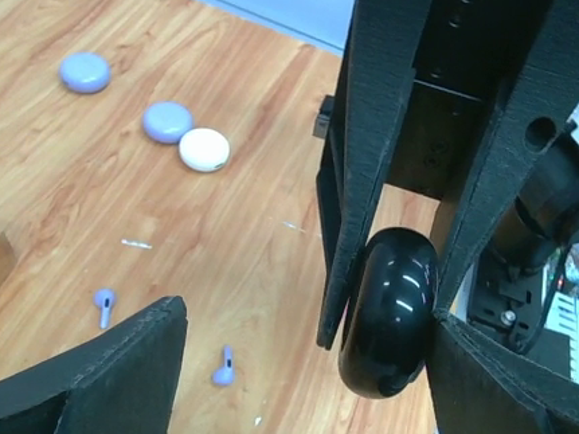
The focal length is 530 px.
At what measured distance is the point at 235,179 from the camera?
533 mm

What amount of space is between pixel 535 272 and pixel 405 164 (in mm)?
378

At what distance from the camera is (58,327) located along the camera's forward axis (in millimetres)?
406

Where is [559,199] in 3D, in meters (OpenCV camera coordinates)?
(0.222, -0.014, 0.425)

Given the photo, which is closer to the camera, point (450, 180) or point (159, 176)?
point (450, 180)

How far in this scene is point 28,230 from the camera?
17.84 inches

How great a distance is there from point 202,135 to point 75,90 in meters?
0.147

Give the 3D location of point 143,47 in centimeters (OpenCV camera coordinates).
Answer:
(-17.1, -19.7, 62.8)

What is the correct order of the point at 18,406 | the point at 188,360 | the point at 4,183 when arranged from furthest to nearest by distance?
1. the point at 4,183
2. the point at 188,360
3. the point at 18,406

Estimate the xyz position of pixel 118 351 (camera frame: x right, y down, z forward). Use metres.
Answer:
(-0.033, 0.026, 0.101)

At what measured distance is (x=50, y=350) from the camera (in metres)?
0.394

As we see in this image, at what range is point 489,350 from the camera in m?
0.104

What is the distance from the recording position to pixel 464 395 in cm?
10.5

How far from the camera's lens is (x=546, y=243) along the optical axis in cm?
47.3

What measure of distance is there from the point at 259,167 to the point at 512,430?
0.481 m

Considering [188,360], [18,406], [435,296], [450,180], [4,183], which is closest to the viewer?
[18,406]

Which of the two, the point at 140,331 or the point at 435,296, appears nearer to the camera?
the point at 140,331

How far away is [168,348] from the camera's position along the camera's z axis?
0.435 feet

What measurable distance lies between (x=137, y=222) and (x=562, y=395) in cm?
43.8

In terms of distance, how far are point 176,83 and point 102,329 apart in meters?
0.304

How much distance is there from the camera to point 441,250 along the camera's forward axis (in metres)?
0.154

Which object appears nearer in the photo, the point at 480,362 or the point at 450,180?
the point at 480,362

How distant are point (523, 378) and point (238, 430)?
0.333 meters
